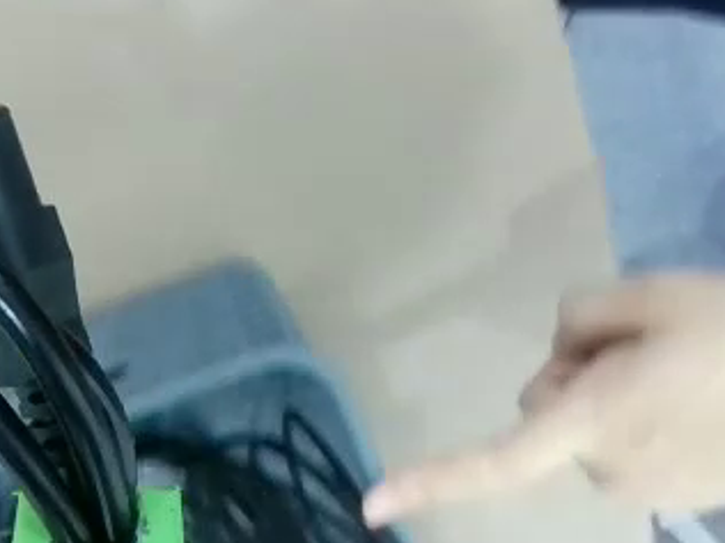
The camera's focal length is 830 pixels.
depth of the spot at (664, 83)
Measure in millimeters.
~1331 mm.
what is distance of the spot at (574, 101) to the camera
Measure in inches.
~15.4 in.
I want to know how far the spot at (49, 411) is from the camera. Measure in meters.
~0.123 m.
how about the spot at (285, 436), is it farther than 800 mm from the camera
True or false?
False.
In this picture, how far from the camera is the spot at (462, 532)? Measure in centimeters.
~45.9 cm.
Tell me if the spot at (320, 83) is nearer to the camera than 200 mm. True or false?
False.
